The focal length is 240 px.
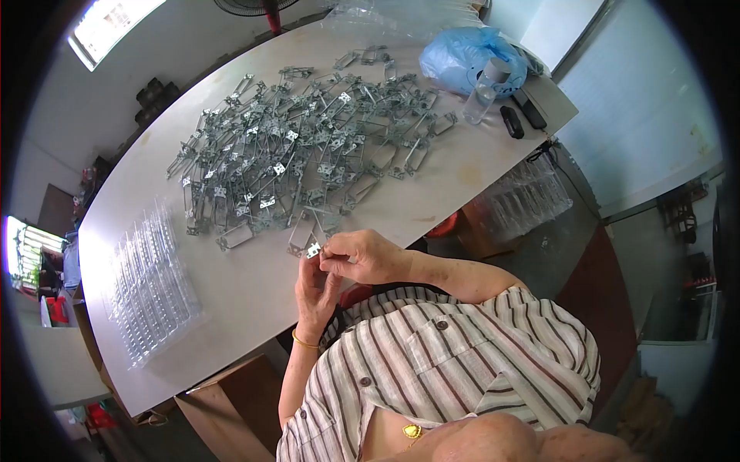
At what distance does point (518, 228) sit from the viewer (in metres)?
0.706

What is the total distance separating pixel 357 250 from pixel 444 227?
76.5 cm

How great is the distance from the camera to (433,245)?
1.476 meters

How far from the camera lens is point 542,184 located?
0.761m

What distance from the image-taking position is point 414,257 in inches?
14.40

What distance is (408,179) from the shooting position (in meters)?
0.490

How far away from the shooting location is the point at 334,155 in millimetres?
483

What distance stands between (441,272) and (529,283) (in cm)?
137.9

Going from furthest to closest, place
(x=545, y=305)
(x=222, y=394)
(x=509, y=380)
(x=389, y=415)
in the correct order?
(x=222, y=394), (x=545, y=305), (x=389, y=415), (x=509, y=380)

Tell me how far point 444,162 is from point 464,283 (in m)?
0.287

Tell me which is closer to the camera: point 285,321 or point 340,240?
point 340,240

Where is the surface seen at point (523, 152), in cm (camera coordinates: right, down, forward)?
(42.5, -23.7, 53.0)

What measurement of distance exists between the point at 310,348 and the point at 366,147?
430 mm

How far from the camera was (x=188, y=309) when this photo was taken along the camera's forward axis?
39.0 cm

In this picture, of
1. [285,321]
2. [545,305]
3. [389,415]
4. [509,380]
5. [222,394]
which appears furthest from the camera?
[222,394]

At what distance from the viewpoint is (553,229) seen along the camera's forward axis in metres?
1.222

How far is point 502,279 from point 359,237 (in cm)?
25.6

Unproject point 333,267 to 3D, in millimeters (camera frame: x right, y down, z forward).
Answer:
(-58, 45, 354)

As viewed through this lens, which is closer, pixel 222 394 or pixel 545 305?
pixel 545 305

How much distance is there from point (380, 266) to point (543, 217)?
719 mm

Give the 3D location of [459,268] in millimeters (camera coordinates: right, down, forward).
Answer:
(145, 51, 371)

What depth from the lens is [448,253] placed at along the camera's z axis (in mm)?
1518
